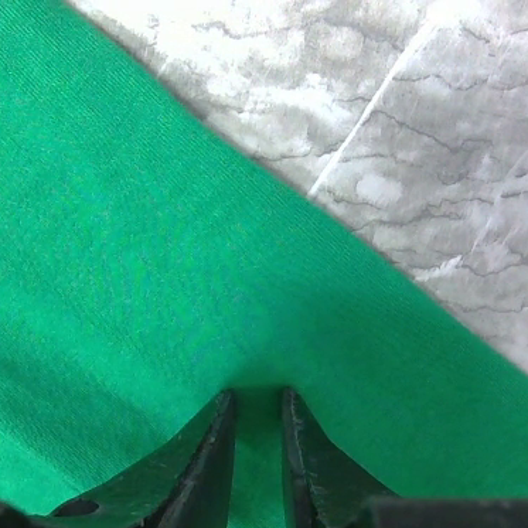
Determine whether the green cloth @ (48, 262) is within 10 cm of the end-effector fingertips. True or false?
true
